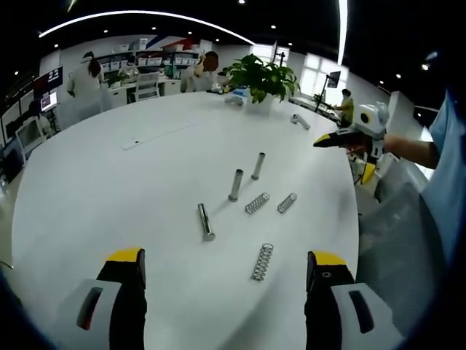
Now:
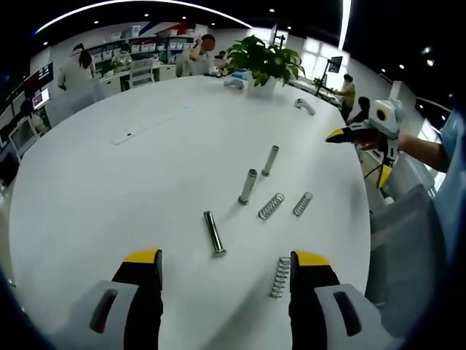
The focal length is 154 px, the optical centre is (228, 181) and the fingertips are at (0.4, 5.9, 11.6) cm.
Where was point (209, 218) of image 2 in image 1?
[202, 209]
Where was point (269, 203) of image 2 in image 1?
[255, 200]
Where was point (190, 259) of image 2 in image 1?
[183, 242]
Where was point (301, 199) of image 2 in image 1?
[286, 199]
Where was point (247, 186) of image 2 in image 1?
[236, 184]
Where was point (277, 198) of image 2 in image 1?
[263, 197]
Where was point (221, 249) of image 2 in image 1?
[211, 232]
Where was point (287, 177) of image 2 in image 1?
[275, 181]
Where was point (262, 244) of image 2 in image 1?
[247, 233]
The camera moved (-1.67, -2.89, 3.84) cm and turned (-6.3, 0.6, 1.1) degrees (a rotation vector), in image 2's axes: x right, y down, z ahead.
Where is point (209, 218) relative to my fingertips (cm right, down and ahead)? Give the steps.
In image 1: (202, 209)
Lens distortion: small
Without the rotation = (202, 209) rotated by (6.3, -0.6, -1.1) degrees = (201, 192)
Shift in y = 192 - 218 = -26 px
Pixels from centre = 192 - 181 = 11 px
Depth = (focal length × move down - pixels from centre × move ahead) / shift = (154 × (-2.89) - 11 × 3.84) / (-26) = (-445.06 - 42.24) / (-26) = -487.3 / (-26) = 18.7 cm
Right of the camera ≈ -2.4 cm
Down from the camera ≈ 4.7 cm
From the fingertips = (right, down, depth) - fingertips = (-2.4, 4.7, 18.7) - (0.4, 5.9, 11.6) = (-2.8, -1.2, 7.1) cm
If I closed now, would that point be between the fingertips? no
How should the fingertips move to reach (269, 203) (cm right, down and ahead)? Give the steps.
In image 1: (255, 200)
Lens distortion: small
Without the rotation = (255, 200) rotated by (6.3, -0.6, -1.1) degrees = (253, 182)
Shift in y = 182 - 203 = -21 px
Pixels from centre = 182 - 181 = 1 px
Depth = (focal length × move down - pixels from centre × move ahead) / shift = (154 × (-2.89) - 1 × 3.84) / (-21) = (-445.06 - 3.84) / (-21) = -448.9 / (-21) = 21.4 cm
Right of the camera = (x - centre x) × depth / focal length = (269 - 228) × 21.4 / 154 = 5.7 cm
Down from the camera = (y - centre y) × depth / focal length = (203 - 181) × 21.4 / 154 = 3.1 cm
From the fingertips = (right, down, depth) - fingertips = (5.7, 3.1, 21.4) - (0.4, 5.9, 11.6) = (5.3, -2.8, 9.8) cm
If I closed now, would that point be between the fingertips? no
